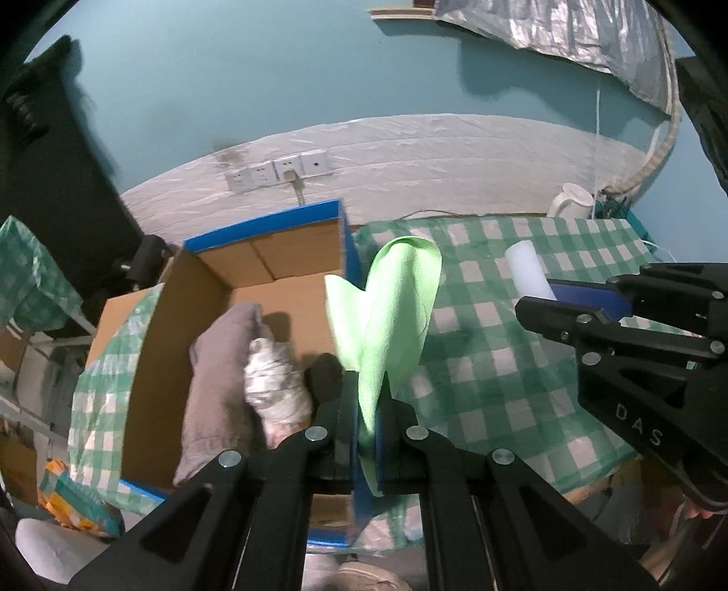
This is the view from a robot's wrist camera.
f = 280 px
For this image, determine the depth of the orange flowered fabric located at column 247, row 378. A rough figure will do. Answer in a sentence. I can't find the orange flowered fabric in this picture.
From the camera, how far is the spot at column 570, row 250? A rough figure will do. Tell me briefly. Maybe 37 cm.
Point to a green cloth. column 391, row 313
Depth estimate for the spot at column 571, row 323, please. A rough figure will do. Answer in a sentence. Its depth is about 9 cm.
